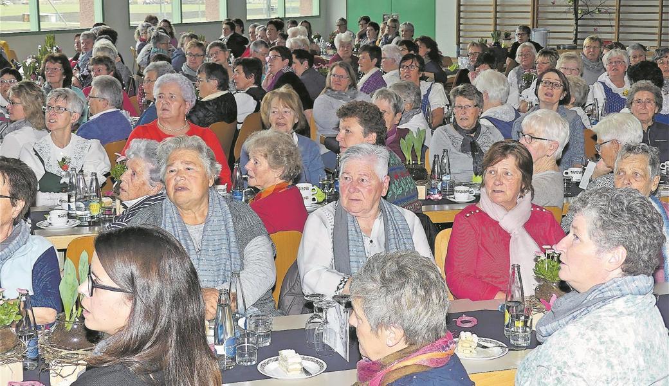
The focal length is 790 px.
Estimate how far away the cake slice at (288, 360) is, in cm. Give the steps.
Edges: (290, 349), (290, 375)
Physical size ≈ 9.0 cm
Size in pixels = 375 − 349 = 26 px
Depth = focal length × physical size ÷ size in pixels = 790 × 9.0 ÷ 26 = 273.5 cm
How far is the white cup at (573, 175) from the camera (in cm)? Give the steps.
Edges: (562, 173), (582, 173)
Physical size ≈ 15.5 cm
Size in pixels = 582 − 562 = 20 px
Depth = focal length × physical size ÷ size in pixels = 790 × 15.5 ÷ 20 = 612.2 cm
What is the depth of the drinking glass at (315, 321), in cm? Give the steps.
Edges: (314, 294), (314, 347)
Physical size ≈ 20.3 cm
Size in pixels = 347 − 294 = 53 px
Depth = focal length × physical size ÷ size in pixels = 790 × 20.3 ÷ 53 = 302.6 cm
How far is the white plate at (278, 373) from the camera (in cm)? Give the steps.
Edges: (257, 368), (326, 366)
Physical size ≈ 24.3 cm
Size in pixels = √((326 − 257)² + (368 − 366)²) = 69 px
Depth = focal length × physical size ÷ size in pixels = 790 × 24.3 ÷ 69 = 278.2 cm
